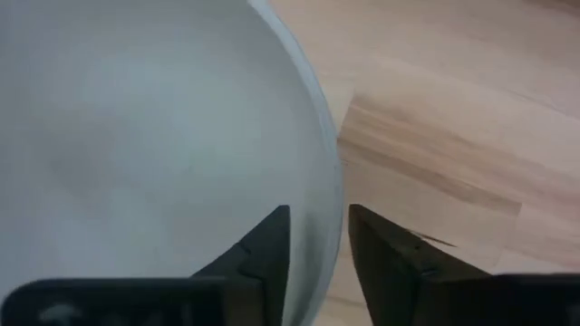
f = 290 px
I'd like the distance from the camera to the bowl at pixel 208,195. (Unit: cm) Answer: 14.9 cm
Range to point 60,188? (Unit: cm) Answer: 15.7 cm
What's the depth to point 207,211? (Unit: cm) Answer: 15.0 cm
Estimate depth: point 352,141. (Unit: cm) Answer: 14.3 cm
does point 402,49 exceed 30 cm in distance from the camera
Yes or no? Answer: no
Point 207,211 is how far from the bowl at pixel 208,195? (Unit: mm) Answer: 9 mm
